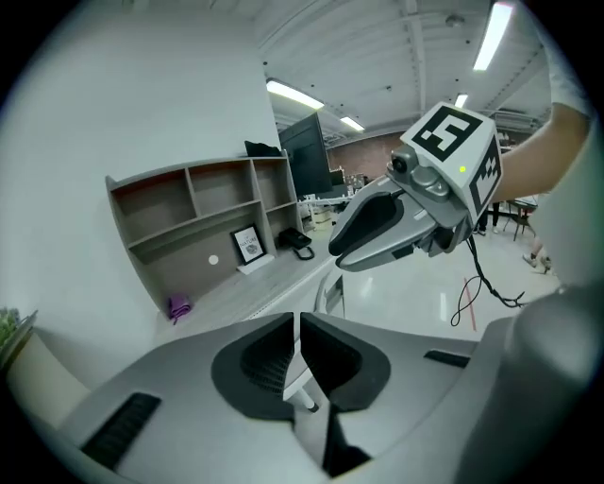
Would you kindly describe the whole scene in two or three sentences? This is a wide-angle indoor view with a desk and a set of grey shelves against a pale wall, and a frame and a dark telephone on the desk. A person's arm is at the right, beside a second gripper that carries black-and-white square markers. Behind them is a bright room with ceiling lights, more furniture and a brick-coloured wall.
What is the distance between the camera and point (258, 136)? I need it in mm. 757mm, roughly.
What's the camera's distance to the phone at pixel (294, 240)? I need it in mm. Depth: 890mm.
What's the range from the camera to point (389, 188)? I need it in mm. About 136mm from the camera.
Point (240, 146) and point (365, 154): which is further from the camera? Point (365, 154) is the more distant one.
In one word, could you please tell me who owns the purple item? Unknown
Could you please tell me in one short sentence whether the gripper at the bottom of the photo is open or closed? The gripper appears to be closed, or very nearly so.
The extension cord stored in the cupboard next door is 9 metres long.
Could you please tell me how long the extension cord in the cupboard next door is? It is 9 metres long.
